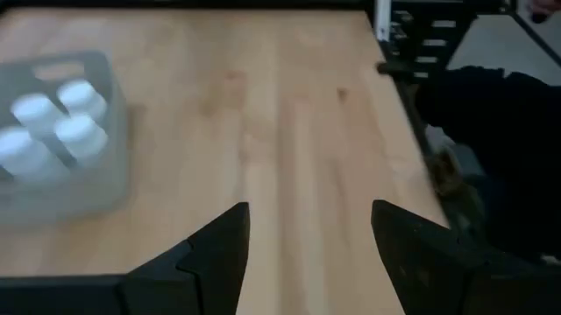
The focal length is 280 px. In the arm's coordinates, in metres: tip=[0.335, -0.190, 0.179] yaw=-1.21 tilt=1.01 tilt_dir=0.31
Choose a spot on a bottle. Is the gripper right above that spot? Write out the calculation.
Bottle: pixel (30, 162)
Where the gripper would land: (280, 306)
Gap right in the image: about -0.237 m
Gap up in the image: about 0.106 m
Image right, in the arm's axes = (cos(yaw), sin(yaw)) = (cos(-1.21), sin(-1.21)) = (0.353, -0.936)
Image up, in the arm's axes = (-sin(yaw), cos(yaw)) = (0.936, 0.353)
Move = gap right * image right + gap up * image up = -0.237 * (0.353, -0.936) + 0.106 * (0.936, 0.353) = (0.016, 0.259) m
New position = tip + move = (0.335, -0.190) + (0.016, 0.259) = (0.351, 0.069) m
Length of the move = sqrt(0.016^2 + 0.259^2) = 0.259 m
Lined up (within 0.02 m)? 0.259 >= 0.02, so no
